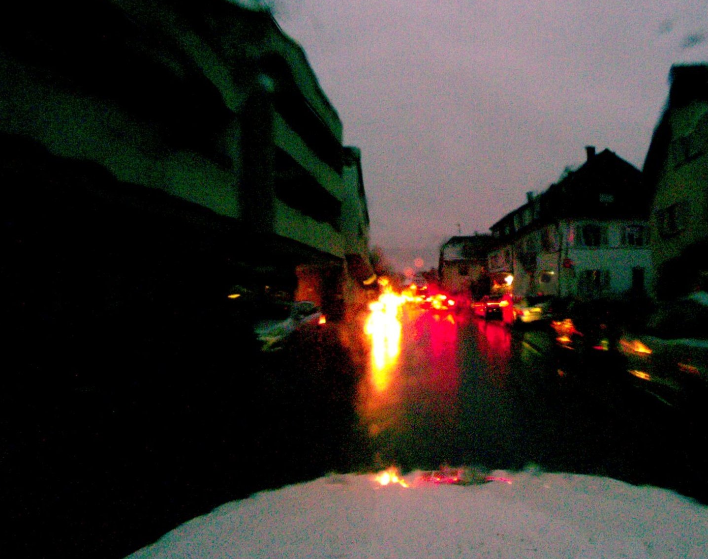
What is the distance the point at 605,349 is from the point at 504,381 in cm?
217

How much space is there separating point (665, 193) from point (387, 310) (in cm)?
2681

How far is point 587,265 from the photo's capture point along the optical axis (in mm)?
34447

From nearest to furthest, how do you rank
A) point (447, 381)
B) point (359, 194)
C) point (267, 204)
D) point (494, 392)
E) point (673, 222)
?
point (494, 392) < point (447, 381) < point (267, 204) < point (673, 222) < point (359, 194)

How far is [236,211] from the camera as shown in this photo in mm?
14306

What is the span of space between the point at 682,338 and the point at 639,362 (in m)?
1.24

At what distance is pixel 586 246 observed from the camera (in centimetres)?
3458

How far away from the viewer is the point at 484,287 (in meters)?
68.0

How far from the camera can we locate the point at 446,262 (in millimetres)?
68591

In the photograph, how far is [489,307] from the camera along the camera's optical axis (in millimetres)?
27692

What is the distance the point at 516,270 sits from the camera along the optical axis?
1818 inches

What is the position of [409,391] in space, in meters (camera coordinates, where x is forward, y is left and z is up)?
(7.42, -0.88, -1.74)

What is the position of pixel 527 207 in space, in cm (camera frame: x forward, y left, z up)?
(4233, -1612, 666)

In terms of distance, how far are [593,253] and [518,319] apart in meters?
19.8

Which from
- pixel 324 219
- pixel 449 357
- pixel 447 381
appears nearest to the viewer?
pixel 447 381

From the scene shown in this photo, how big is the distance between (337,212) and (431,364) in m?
17.2

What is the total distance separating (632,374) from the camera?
5.76 metres

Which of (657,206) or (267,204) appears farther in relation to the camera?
(657,206)

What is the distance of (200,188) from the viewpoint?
12608 millimetres

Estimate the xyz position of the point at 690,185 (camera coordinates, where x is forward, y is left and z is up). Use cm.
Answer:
(1682, -1329, 373)

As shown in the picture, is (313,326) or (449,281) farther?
(449,281)

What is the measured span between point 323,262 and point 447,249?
49.4 metres

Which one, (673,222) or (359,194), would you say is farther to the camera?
(359,194)
